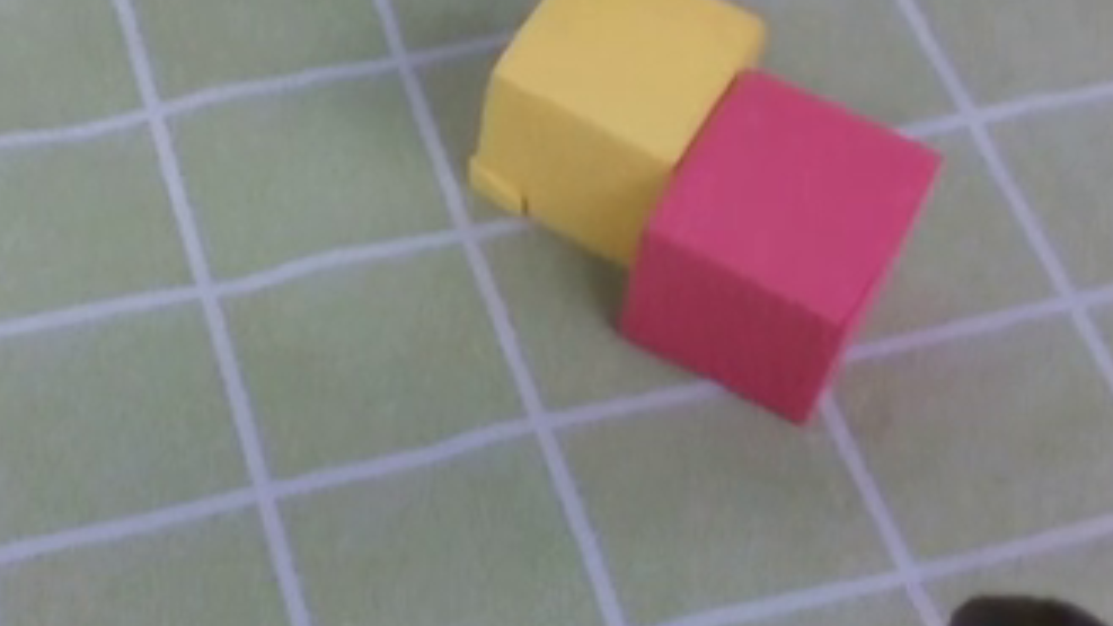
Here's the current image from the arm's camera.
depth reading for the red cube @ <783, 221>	32.8 cm
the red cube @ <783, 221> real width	3.6 cm
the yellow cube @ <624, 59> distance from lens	34.6 cm
